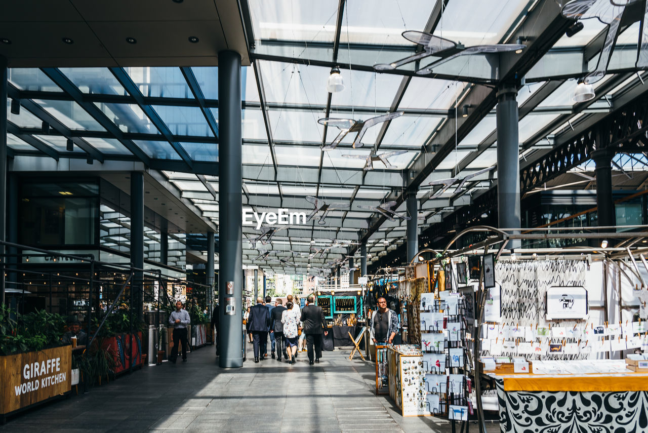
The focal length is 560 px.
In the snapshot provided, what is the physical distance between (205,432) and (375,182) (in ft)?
57.8

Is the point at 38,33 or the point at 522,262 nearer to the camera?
the point at 522,262

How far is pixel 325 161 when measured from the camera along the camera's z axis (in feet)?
69.7

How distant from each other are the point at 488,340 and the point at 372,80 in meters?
9.15

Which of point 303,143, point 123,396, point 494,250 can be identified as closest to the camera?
point 494,250

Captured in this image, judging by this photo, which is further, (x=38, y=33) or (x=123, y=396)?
(x=38, y=33)

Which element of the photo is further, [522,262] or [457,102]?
[457,102]

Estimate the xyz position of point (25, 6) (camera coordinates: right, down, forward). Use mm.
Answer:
(-5606, -3930, 10539)

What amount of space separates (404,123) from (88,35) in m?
9.19

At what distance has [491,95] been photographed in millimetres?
13906

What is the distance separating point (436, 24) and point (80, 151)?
1354 centimetres

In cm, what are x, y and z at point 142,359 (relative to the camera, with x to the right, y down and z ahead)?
(-428, 335, 1320)

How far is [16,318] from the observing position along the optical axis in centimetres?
859

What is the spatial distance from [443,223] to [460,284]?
26.3 meters

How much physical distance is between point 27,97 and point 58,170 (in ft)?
19.2

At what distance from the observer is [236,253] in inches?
514

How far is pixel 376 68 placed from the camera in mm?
9836

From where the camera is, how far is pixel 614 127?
1459 centimetres

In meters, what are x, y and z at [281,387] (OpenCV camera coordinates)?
(-0.76, 3.05, 10.05)

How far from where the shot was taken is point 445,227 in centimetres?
3228

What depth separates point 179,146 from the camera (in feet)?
62.1

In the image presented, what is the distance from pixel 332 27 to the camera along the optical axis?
12.3 m

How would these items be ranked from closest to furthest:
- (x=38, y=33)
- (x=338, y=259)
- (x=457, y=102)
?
(x=38, y=33)
(x=457, y=102)
(x=338, y=259)
